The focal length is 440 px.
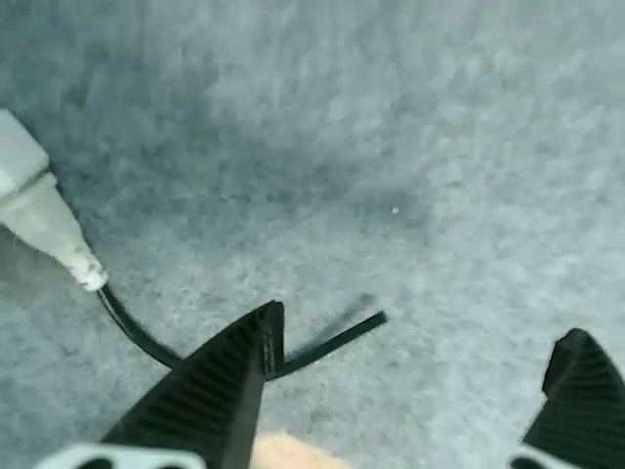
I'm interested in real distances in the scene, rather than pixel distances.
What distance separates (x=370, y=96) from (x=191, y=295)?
0.10 meters

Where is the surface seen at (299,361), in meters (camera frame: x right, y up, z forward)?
(-0.010, -0.049, 0.173)

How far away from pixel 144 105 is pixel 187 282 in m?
0.06

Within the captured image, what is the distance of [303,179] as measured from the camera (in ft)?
0.50

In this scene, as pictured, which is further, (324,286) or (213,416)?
(324,286)

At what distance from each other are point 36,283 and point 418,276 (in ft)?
0.46

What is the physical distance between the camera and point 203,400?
0.09 meters

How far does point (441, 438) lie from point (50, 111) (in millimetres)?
190

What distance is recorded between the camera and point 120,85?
140 millimetres

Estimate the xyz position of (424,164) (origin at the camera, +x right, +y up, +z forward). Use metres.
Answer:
(0.035, 0.024, 0.152)

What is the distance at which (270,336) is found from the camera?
0.11 m

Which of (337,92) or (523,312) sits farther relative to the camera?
(523,312)

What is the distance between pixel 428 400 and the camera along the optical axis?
179 mm

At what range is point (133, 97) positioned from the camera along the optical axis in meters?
0.14

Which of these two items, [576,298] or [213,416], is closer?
[213,416]

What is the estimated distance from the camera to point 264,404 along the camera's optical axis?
0.18m

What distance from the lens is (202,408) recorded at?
0.281 feet

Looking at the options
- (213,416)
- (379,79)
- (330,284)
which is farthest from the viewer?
(330,284)

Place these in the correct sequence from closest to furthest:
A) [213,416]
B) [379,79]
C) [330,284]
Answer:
[213,416]
[379,79]
[330,284]

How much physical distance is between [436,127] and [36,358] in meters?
0.17

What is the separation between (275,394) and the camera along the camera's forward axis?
0.582 ft

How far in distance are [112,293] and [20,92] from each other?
73 millimetres

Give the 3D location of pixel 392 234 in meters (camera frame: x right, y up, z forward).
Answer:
(0.025, 0.000, 0.160)
